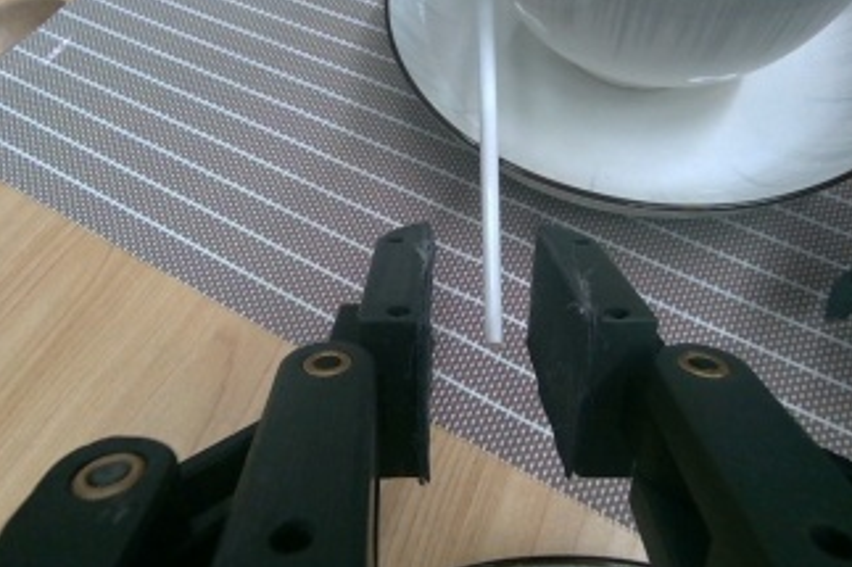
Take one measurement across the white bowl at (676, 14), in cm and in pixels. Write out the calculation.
Actual size ~ 8.4 cm
Opposite edges: (518, 13), (837, 13)
Size in pixels = 837 - 518 = 319 px
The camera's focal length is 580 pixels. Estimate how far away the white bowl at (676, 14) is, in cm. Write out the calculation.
Distance from the camera = focal length * actual size / size in pixels = 580 * 8.4 / 319 = 15.3 cm
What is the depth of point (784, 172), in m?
0.174
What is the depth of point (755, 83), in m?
0.199
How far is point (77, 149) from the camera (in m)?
0.211
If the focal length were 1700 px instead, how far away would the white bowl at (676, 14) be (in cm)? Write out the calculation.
Distance from the camera = focal length * actual size / size in pixels = 1700 * 8.4 / 319 = 44.8 cm
